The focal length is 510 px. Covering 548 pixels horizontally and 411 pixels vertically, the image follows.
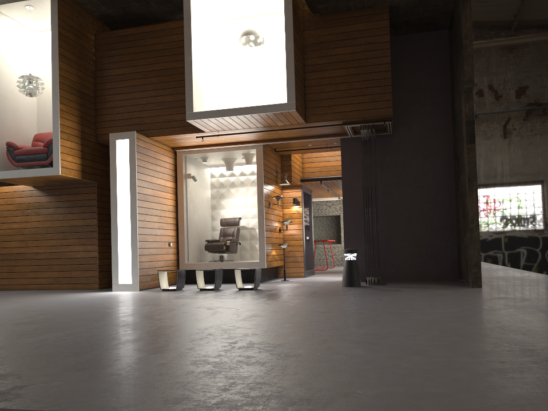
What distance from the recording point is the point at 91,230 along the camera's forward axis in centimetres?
1053

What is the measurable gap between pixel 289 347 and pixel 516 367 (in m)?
1.50

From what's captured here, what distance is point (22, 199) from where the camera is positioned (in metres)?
11.0

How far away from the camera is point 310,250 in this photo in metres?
13.7

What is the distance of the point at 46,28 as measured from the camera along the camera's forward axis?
11126 millimetres

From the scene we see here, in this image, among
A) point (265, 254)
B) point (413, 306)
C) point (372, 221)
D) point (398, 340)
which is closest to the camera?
point (398, 340)

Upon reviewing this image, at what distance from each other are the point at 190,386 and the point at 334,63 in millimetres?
7932

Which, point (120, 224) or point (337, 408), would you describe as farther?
point (120, 224)

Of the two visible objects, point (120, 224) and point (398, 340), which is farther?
point (120, 224)

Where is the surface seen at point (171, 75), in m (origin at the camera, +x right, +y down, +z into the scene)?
(-2.05, -2.61, 10.34)

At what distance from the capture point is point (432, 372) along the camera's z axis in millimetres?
2766

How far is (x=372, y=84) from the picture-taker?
9.32 meters

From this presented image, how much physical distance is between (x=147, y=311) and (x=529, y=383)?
15.3ft

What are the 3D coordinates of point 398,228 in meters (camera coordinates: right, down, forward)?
(2.57, 0.47, 10.36)

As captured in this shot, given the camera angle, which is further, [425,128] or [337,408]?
[425,128]

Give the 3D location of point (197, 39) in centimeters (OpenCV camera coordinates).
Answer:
(-141, -305, 953)

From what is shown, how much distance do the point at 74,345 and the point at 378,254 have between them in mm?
6444

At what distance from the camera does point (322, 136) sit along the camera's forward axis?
10600mm

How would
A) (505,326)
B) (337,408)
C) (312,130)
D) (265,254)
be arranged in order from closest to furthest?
1. (337,408)
2. (505,326)
3. (312,130)
4. (265,254)

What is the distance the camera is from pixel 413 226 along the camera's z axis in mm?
10301

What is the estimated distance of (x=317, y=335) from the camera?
406 cm

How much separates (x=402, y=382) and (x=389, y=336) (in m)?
1.35

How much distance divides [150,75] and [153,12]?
4.79ft
